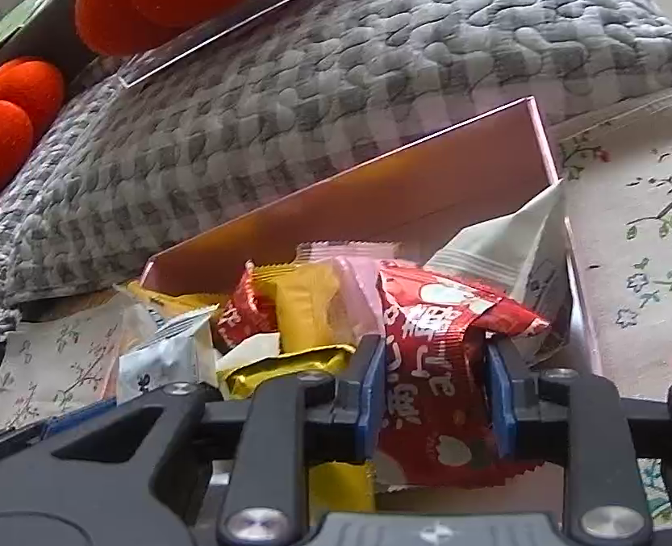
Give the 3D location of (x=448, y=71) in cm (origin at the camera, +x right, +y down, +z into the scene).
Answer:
(5.8, -10.7, 30.3)

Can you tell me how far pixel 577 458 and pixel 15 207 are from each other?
2.128 feet

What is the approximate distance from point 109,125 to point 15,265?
156 mm

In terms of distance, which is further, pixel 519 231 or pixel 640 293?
pixel 640 293

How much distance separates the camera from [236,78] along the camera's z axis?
15.95 inches

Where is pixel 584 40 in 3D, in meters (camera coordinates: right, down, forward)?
(0.126, -0.119, 0.273)

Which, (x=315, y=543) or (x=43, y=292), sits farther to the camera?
(x=43, y=292)

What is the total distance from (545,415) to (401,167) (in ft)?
0.716

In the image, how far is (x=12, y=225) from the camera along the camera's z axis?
0.565 m

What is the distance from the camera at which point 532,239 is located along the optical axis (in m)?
0.195

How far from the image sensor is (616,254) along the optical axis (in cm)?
23.7

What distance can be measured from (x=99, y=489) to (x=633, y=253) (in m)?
0.229

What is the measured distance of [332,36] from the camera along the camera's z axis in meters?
0.364

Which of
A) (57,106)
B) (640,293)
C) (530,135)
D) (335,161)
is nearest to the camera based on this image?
(640,293)

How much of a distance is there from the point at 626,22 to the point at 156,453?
30.7 cm

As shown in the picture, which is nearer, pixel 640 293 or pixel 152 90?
pixel 640 293

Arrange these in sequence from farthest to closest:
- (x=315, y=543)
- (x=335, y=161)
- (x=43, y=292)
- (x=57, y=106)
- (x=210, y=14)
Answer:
(x=57, y=106)
(x=43, y=292)
(x=210, y=14)
(x=335, y=161)
(x=315, y=543)

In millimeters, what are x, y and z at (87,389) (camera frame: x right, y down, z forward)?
(-179, 85, 399)

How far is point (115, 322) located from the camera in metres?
0.433

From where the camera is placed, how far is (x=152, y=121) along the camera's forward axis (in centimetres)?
44.6

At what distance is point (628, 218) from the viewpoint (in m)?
0.244

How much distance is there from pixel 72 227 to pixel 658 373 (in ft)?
1.456

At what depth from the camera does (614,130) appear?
27.3 cm
